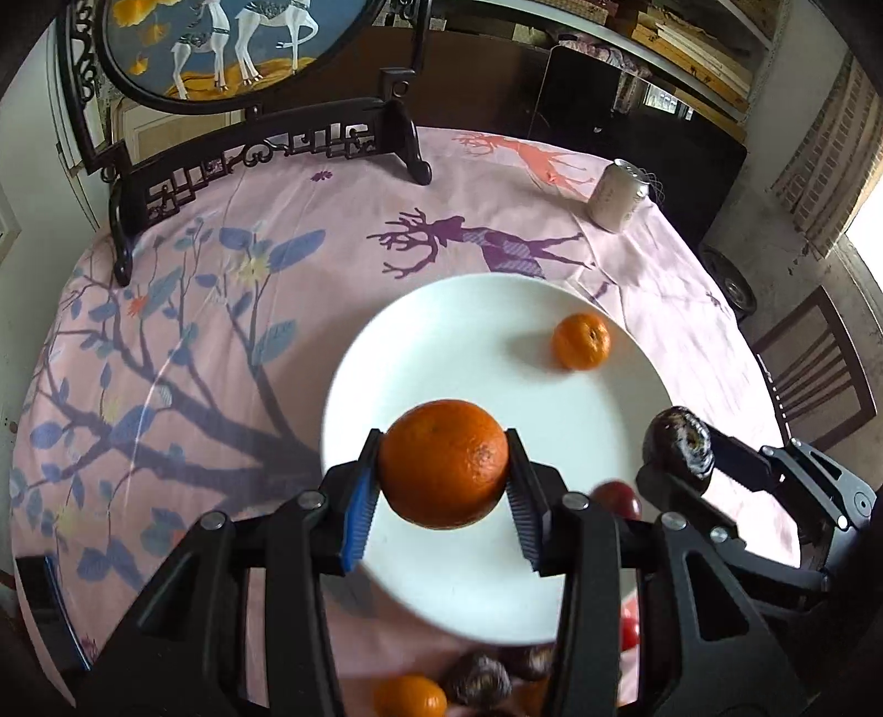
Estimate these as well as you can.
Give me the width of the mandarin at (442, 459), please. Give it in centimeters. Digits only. 3.9
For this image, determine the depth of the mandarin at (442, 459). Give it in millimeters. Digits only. 93
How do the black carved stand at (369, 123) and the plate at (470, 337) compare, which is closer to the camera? plate
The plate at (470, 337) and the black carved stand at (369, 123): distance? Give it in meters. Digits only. 0.305
